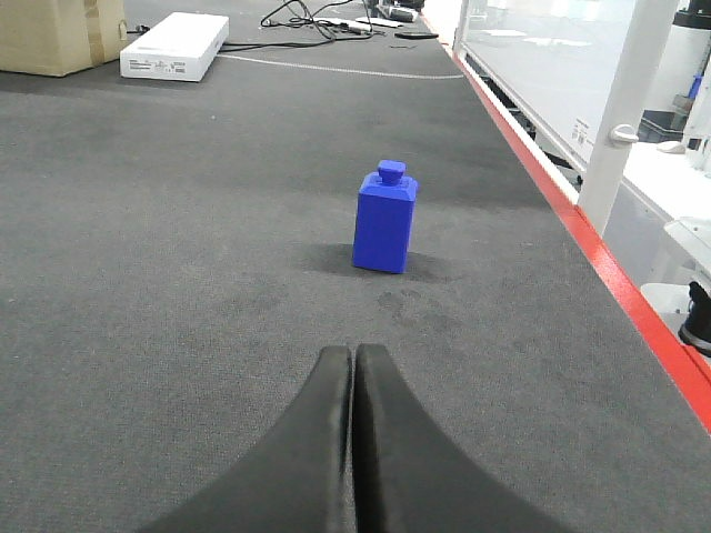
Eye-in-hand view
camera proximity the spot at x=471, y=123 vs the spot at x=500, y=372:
the spot at x=500, y=372
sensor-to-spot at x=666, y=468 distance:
12.3 in
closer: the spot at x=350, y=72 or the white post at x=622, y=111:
the white post at x=622, y=111
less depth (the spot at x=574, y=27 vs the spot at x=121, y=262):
the spot at x=121, y=262
